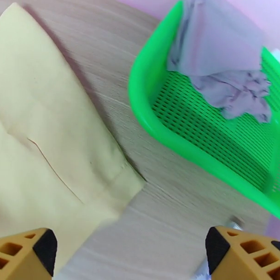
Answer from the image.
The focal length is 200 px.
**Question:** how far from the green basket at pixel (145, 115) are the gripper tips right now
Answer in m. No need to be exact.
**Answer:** 0.11 meters.

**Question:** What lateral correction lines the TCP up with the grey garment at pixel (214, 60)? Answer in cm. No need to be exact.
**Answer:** Right by 13 centimeters.

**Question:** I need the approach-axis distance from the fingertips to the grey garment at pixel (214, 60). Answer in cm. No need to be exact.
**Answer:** 22 centimeters.

